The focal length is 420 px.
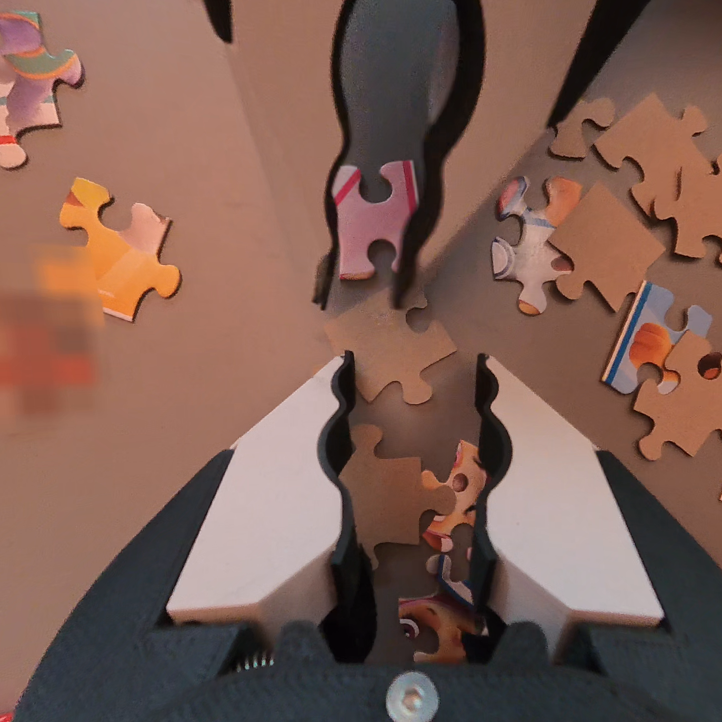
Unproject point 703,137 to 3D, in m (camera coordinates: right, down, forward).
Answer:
(0.138, -0.089, 0.163)

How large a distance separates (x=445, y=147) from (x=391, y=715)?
107 mm

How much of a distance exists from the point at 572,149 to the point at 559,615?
169 mm

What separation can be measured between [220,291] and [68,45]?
0.097 metres

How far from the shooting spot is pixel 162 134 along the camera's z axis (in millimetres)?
169

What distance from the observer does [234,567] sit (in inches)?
2.69

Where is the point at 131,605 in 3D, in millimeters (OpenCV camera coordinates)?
(-33, 37, 64)

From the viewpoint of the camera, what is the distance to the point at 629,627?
0.172ft

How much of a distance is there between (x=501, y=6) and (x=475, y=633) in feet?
0.590

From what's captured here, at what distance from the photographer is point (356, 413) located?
15.7 centimetres

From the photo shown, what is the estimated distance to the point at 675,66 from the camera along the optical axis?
166 millimetres

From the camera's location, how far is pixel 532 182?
16.3 cm

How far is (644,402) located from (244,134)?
0.179 metres

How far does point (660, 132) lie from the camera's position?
0.536ft

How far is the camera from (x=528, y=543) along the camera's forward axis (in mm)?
66

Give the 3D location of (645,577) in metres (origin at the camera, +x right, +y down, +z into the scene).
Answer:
(0.045, 0.034, 0.058)

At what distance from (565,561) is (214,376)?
131 millimetres

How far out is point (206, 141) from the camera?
0.552 feet
